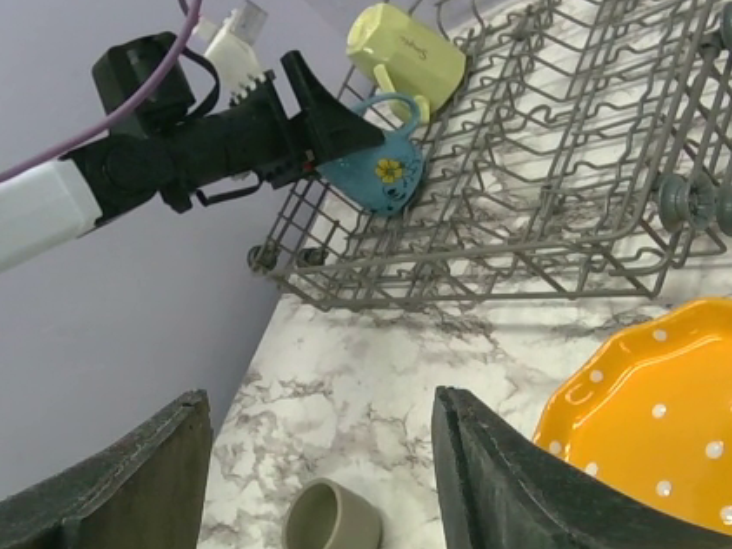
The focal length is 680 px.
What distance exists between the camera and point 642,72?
0.558 m

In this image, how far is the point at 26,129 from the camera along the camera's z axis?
0.723 meters

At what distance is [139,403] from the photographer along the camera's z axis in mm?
777

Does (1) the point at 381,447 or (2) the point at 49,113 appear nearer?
(1) the point at 381,447

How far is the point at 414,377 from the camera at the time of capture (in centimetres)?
57.5

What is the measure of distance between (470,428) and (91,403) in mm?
715

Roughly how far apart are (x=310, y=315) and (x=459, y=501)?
646mm

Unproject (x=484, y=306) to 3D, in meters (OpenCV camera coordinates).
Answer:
(0.096, 0.027, 0.559)

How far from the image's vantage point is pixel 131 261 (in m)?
0.781

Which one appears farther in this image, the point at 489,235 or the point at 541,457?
the point at 489,235

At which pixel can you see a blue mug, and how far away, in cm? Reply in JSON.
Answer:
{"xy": [378, 162], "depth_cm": 68.1}

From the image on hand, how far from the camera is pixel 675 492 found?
0.319 metres

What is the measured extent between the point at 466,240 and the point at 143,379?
1.358 feet

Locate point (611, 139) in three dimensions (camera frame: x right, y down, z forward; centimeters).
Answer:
(19.3, -10.6, 54.7)

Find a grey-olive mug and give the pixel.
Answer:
[332,527]

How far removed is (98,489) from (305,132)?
535mm

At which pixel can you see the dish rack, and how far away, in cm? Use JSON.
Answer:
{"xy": [572, 124], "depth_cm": 59.1}

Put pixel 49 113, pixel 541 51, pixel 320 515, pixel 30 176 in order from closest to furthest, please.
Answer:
pixel 30 176 < pixel 320 515 < pixel 541 51 < pixel 49 113

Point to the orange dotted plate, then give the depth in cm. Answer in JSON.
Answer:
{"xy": [729, 436], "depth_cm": 31.3}

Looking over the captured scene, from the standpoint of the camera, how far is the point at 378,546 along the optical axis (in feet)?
1.653

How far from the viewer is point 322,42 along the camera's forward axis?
0.958 m
